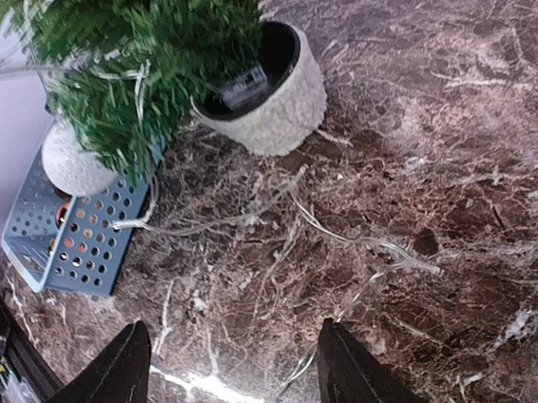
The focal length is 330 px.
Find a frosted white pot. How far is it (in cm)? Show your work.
Pixel: (272, 126)
Endpoints: (234, 140), (311, 52)
Size in pixels = √((311 - 234)² + (140 - 52)²) = 117 px
Real size ≈ 8.7 cm
Depth = focal length · real size / size in pixels = 330 · 8.7 / 117 = 24.5 cm
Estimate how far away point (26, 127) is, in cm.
71.8
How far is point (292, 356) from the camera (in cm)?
18.8
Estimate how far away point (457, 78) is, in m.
0.197
